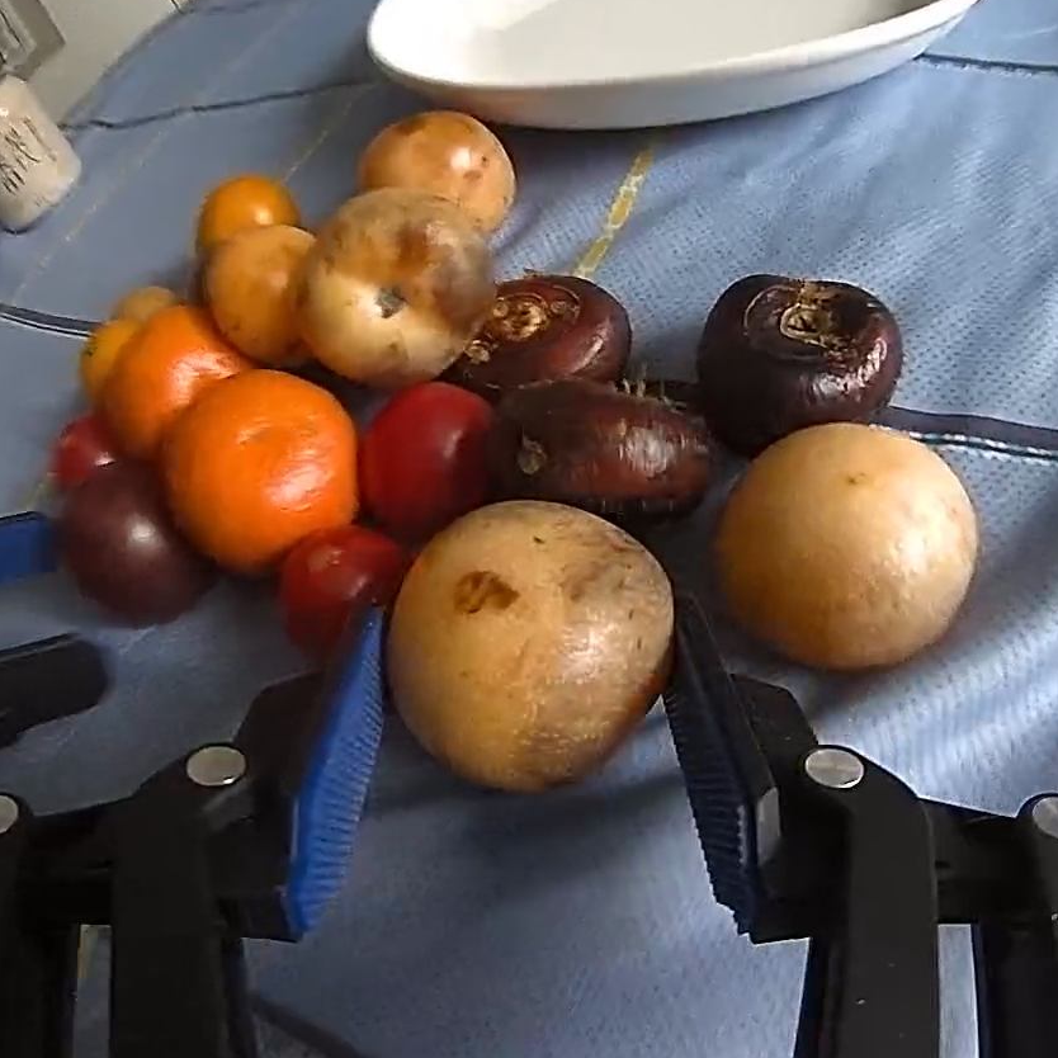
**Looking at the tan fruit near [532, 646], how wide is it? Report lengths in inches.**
roughly 1.6 in

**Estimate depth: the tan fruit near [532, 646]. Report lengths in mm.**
Looks like 104 mm.

